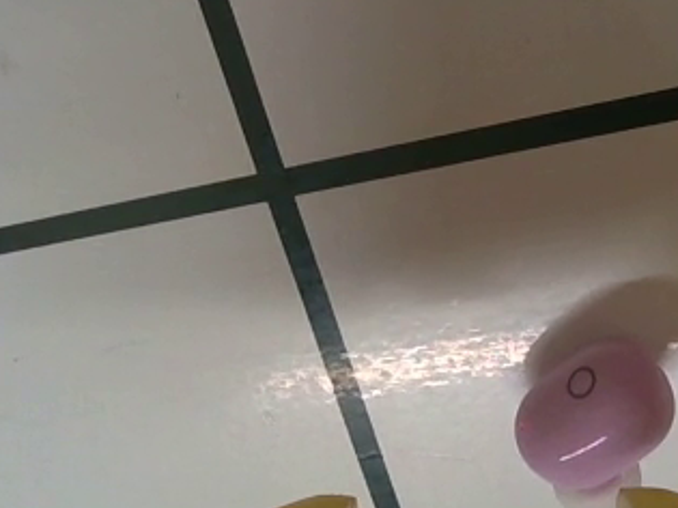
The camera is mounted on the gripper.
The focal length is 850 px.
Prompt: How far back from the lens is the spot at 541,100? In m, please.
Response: Its depth is about 0.101 meters.

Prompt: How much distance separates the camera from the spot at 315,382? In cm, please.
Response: Roughly 12.7 centimeters from the viewpoint.

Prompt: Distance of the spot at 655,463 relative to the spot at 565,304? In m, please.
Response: 0.028 meters

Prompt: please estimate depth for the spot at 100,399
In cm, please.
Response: Its depth is about 14.0 centimeters.

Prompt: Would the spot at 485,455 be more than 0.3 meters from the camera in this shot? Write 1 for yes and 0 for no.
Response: 0

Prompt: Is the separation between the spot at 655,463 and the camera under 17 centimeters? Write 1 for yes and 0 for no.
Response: 1

